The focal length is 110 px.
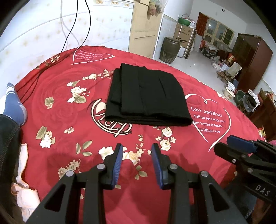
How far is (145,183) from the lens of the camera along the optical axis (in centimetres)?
17.2

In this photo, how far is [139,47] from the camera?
41.30 inches

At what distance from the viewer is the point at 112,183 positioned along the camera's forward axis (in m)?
0.065

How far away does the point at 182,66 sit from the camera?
184.9cm

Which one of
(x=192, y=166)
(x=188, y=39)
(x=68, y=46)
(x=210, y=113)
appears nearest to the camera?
(x=192, y=166)

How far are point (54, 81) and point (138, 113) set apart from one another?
33.6cm

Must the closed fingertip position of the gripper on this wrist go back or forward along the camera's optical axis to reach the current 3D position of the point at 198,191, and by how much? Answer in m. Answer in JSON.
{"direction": "back", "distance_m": 0.077}

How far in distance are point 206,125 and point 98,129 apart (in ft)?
0.969

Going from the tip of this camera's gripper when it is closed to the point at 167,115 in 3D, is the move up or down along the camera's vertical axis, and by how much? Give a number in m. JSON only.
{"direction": "up", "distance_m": 0.042}

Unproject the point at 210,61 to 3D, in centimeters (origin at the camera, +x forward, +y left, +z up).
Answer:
(294.9, -293.5, 225.2)

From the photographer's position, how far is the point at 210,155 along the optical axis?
0.213m

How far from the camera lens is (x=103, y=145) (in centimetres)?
20.4

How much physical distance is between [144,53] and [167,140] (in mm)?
1399

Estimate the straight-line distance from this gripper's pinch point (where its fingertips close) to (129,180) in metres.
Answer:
0.091

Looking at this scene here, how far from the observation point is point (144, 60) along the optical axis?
1.541 feet

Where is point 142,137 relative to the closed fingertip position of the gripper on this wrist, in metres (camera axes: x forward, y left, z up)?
(0.095, -0.013, -0.007)

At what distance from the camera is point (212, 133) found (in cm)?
25.2

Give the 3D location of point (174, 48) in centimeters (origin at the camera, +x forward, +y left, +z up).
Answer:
(149.7, -68.2, 124.3)

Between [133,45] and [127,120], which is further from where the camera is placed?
[133,45]

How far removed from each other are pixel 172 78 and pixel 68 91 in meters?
0.332

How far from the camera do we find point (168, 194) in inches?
6.32

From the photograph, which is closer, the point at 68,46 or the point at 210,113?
the point at 210,113

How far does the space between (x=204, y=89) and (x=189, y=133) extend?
0.276 metres

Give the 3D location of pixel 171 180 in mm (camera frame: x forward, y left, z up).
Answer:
(66, -27, -47)

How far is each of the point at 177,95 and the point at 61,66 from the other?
47.4 centimetres

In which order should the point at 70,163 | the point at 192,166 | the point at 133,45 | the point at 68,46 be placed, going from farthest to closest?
the point at 133,45, the point at 68,46, the point at 192,166, the point at 70,163

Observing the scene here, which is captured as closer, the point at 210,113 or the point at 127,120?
the point at 127,120
